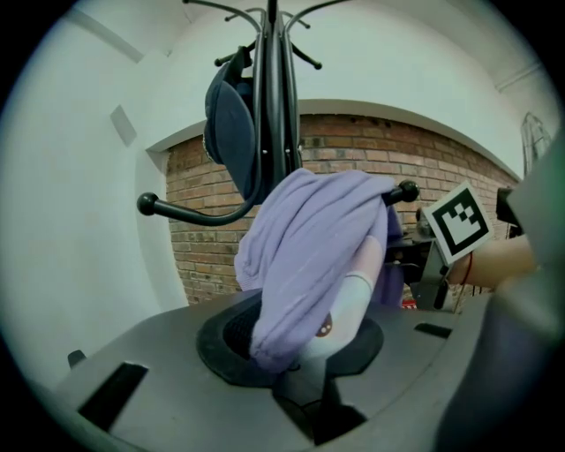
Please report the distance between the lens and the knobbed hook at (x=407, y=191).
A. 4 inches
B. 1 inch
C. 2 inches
A
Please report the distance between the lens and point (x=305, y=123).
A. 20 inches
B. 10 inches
A
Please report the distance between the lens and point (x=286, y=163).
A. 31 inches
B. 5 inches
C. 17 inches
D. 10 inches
B
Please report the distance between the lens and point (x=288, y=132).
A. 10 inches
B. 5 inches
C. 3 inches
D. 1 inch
B
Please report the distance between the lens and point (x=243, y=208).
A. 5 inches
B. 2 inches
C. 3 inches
A
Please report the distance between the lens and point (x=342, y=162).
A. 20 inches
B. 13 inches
A
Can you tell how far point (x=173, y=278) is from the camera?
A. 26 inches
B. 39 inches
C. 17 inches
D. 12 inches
A
